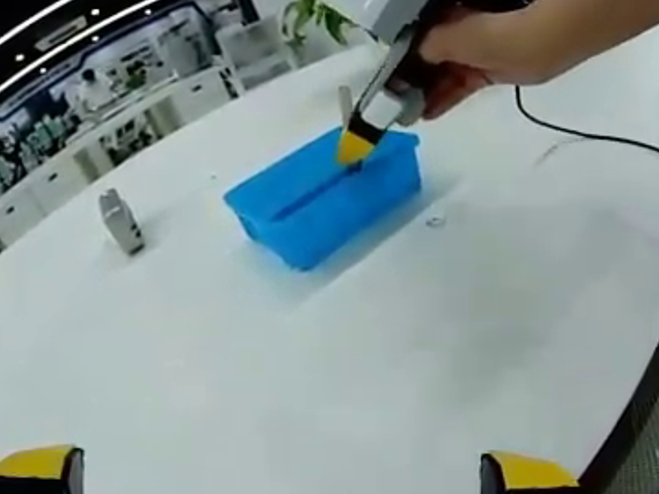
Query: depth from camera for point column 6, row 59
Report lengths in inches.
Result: Somewhere near 129.1 in.
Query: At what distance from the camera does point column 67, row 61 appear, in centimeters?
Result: Depth: 383.5 cm.
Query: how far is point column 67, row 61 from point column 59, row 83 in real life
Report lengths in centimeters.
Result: It comes to 31.9 cm.
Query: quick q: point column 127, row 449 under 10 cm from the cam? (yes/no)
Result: no
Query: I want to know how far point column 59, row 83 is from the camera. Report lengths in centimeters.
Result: Roughly 390.9 cm from the viewpoint.
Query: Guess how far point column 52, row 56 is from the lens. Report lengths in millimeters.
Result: Looks like 3675 mm.
